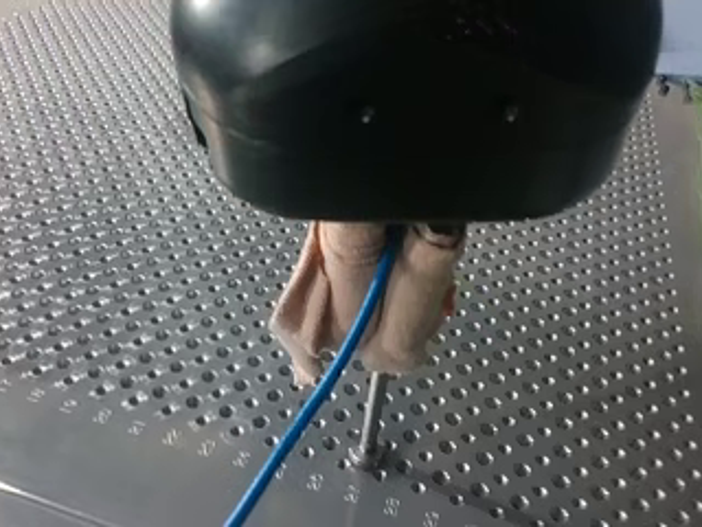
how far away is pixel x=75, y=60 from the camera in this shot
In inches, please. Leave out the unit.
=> 27.3
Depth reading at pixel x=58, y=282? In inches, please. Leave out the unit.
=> 17.0
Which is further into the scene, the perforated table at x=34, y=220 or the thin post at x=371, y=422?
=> perforated table
